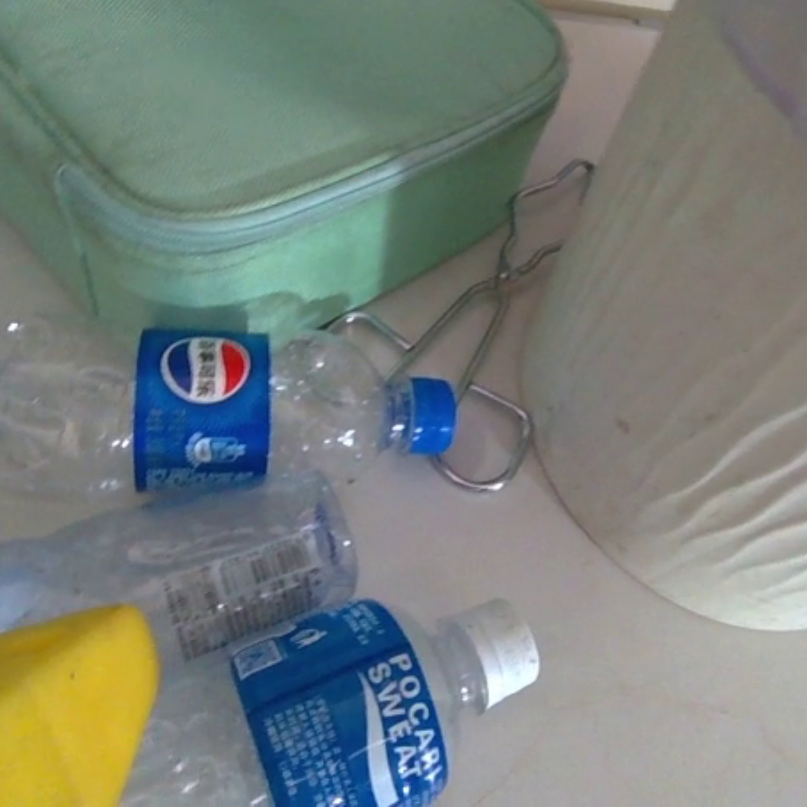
Which of the Pocari Sweat bottle at x=347, y=710 or the Pepsi bottle at x=205, y=407 would come nearer the other if slid leftward in the camera's view? The Pocari Sweat bottle
In this frame rotated by 180 degrees, is the Pocari Sweat bottle at x=347, y=710 to the right or left of the Pepsi bottle at x=205, y=407? Left
